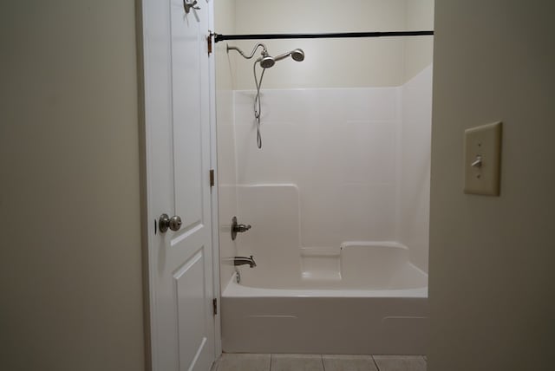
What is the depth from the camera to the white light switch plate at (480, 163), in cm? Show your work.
Edges: (483, 124), (481, 195)
True size parallel to the image plane ≈ 11.2 cm
Size in the image = sqrt((483 - 481)^2 + (195 - 124)^2) = 71 px
Focal length ≈ 260 px
Depth = focal length * true size / size in the image = 260 * 11.2 / 71 = 41.0 cm
